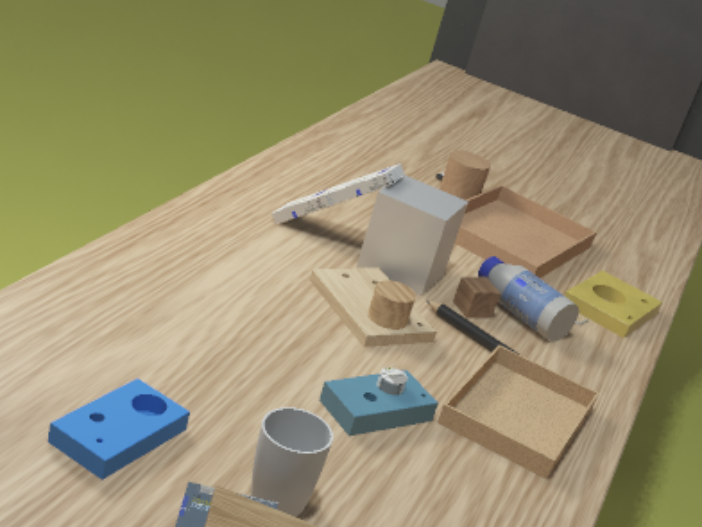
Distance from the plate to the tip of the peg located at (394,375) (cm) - 1.2 cm
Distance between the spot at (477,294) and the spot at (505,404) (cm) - 15.5 cm
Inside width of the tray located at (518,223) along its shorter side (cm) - 13.7 cm
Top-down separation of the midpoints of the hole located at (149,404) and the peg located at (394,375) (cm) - 21.5 cm
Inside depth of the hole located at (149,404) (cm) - 1.7 cm
